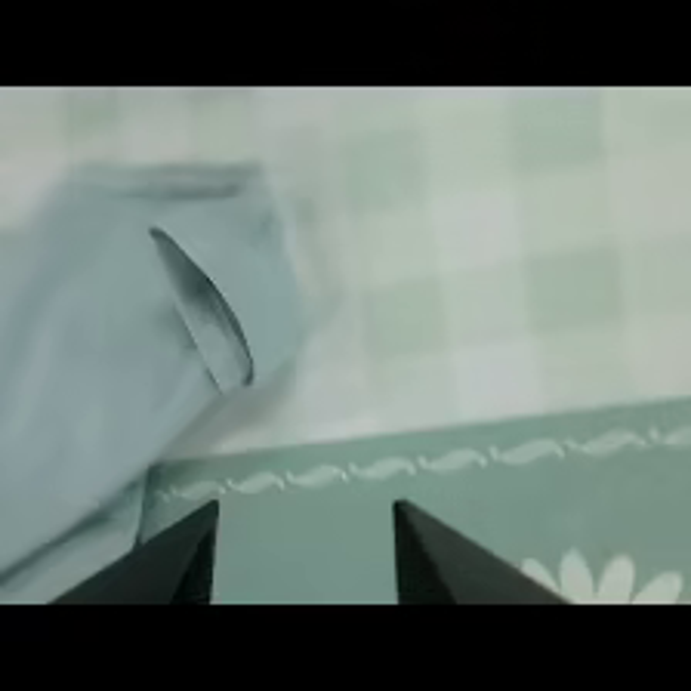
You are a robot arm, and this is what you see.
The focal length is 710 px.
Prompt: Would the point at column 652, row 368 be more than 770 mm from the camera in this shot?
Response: nope

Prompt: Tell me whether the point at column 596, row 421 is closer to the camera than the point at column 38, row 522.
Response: yep

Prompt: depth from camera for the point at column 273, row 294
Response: 372 mm from the camera.

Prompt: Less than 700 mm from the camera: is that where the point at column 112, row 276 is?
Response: yep

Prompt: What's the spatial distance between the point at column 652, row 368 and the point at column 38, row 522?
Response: Close to 334 mm.

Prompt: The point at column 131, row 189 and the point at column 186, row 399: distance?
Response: Roughly 122 mm in a straight line.

